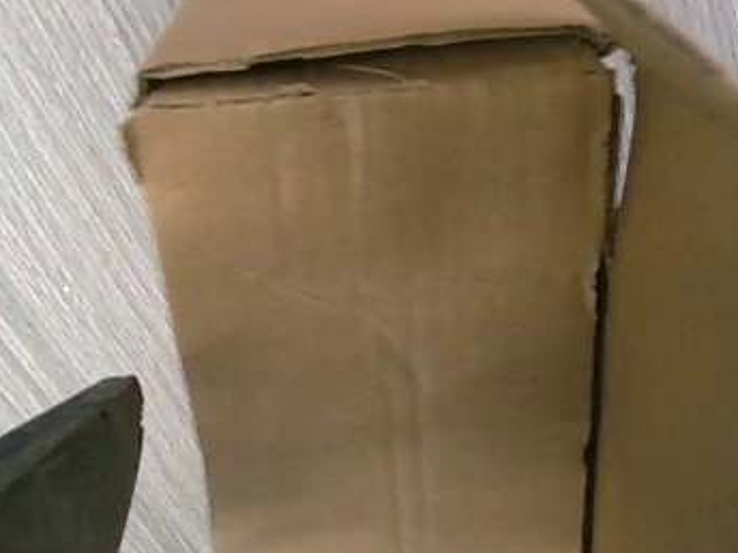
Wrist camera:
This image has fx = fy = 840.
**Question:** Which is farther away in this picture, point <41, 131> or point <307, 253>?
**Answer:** point <41, 131>

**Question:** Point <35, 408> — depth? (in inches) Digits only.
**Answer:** 13

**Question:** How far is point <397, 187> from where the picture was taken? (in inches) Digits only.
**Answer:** 4

